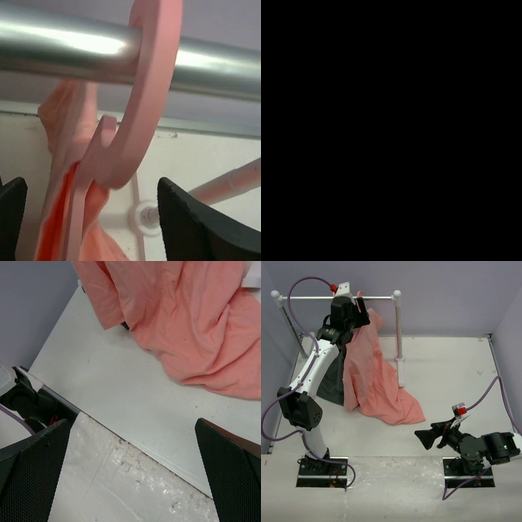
**Question:** What side-to-side motion aligns the claw with the rail seen at (8, 36)? Tell me briefly.
**Answer:** Should be 1.9cm to the left.

**Question:** What's the z-distance of the rail seen at (8, 36) from the camera? Tell me briefly.
**Answer:** Approximately 8.3cm.

